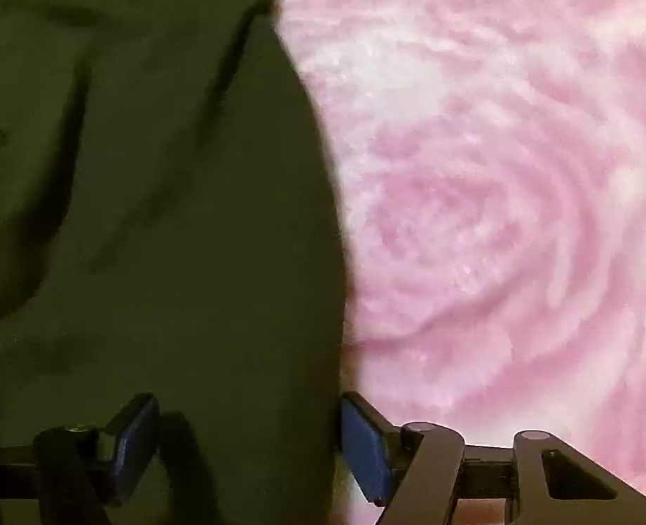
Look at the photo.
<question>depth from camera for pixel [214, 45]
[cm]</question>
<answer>Maybe 23.4 cm.</answer>
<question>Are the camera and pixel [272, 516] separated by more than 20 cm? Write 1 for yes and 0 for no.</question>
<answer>0</answer>
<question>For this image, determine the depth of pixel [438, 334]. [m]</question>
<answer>0.165 m.</answer>
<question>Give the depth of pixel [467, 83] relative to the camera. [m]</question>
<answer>I'd estimate 0.198 m.</answer>
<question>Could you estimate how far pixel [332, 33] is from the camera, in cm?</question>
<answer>22.8 cm.</answer>
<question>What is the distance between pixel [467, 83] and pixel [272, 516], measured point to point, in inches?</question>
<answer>My estimate is 6.7 in.</answer>
